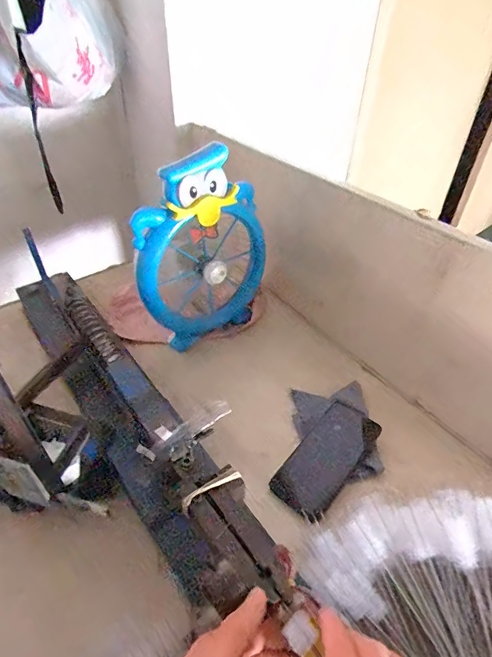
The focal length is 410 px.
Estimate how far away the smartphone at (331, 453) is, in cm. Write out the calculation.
Edge pixels: (361, 411), (288, 507)
Real size across the line of sight ~ 15.9 cm
Size in the image = sqrt((361 - 288)**2 + (507 - 411)**2) = 121 px
Distance from the camera = focal length * real size / size in the image = 410 * 15.9 / 121 = 53.9 cm
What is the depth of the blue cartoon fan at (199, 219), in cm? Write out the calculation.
Edge pixels: (198, 149), (197, 341)
Real size across the line of sight ~ 30.6 cm
Size in the image = sqrt((198 - 197)**2 + (341 - 149)**2) = 192 px
Distance from the camera = focal length * real size / size in the image = 410 * 30.6 / 192 = 65.3 cm
